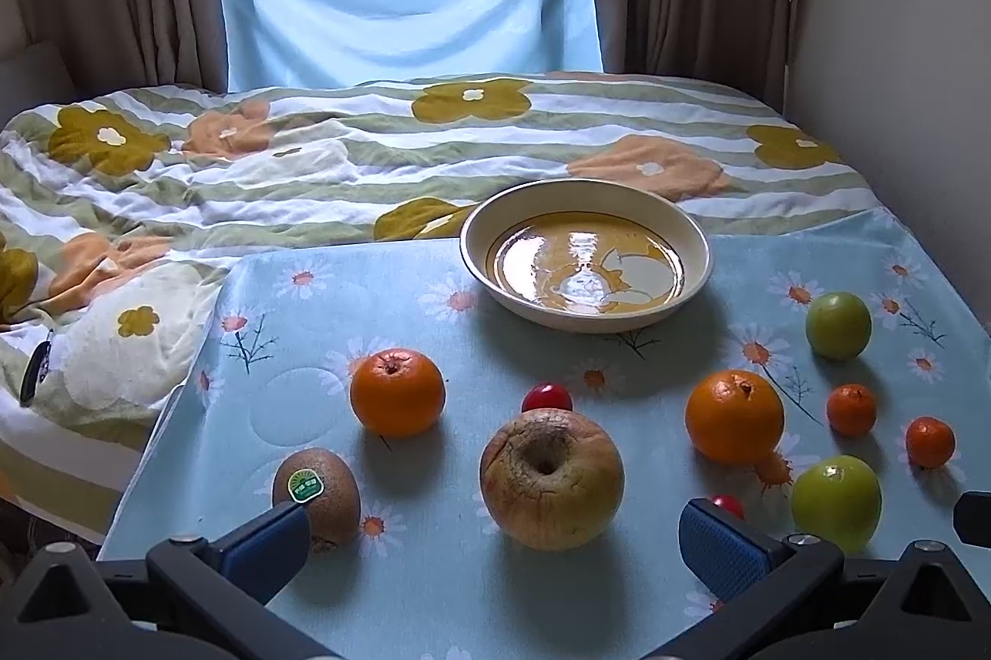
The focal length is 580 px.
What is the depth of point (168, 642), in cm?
6.0
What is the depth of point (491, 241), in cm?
47.1
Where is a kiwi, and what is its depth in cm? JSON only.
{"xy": [322, 502], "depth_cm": 28.2}
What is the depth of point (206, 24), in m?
1.278
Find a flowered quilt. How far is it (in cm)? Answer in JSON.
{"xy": [195, 165], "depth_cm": 106.1}
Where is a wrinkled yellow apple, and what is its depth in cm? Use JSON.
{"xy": [549, 479], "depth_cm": 26.4}
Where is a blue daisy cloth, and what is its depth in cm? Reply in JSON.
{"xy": [426, 582], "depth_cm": 28.5}
